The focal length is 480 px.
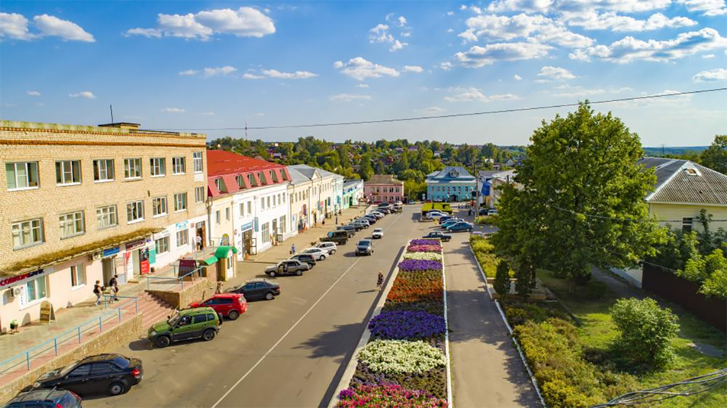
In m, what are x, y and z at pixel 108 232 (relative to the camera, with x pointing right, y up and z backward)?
(-14.12, -1.56, -26.47)

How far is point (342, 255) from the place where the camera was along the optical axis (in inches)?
1799

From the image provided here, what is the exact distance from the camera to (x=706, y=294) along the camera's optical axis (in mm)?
22188

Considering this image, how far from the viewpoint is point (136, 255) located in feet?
94.7

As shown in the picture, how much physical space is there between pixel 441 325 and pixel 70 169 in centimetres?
1989

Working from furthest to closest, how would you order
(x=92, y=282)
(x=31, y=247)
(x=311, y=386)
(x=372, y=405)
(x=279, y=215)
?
(x=279, y=215), (x=92, y=282), (x=31, y=247), (x=311, y=386), (x=372, y=405)

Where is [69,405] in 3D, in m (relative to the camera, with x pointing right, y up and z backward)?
(-8.99, -6.16, -14.59)

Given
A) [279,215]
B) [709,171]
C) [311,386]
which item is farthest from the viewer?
[279,215]

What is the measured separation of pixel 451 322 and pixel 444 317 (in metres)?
0.41

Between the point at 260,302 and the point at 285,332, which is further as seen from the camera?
the point at 260,302

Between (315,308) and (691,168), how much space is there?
94.9ft

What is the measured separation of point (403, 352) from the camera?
62.3 feet

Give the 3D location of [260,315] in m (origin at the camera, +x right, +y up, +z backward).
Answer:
(-5.81, -6.29, -27.03)

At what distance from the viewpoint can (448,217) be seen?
228ft

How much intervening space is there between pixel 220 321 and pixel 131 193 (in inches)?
389

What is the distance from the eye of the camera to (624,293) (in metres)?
29.5

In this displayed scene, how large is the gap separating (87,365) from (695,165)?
131ft

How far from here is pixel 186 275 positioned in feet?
88.6

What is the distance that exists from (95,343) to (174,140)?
52.9 feet

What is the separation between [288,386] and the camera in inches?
692

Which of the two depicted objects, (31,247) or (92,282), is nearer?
(31,247)

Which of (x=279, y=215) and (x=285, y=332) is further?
(x=279, y=215)

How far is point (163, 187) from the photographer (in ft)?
102
